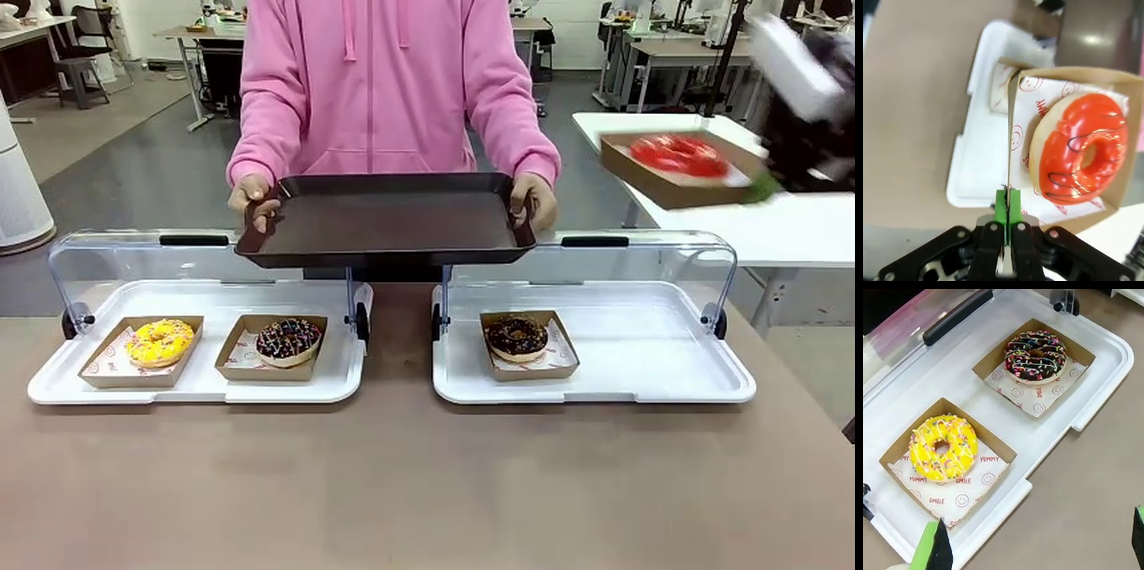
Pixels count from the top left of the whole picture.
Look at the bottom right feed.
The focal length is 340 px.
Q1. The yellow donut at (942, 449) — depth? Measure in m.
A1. 0.449 m.

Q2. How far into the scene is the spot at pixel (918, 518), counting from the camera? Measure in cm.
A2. 43.1 cm.

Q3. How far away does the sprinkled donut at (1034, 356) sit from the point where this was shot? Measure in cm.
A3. 49.1 cm.

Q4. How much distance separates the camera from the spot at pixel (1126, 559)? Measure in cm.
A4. 39.5 cm.

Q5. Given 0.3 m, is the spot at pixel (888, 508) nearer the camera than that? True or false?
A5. False.

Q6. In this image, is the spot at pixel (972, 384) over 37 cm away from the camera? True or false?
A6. True.

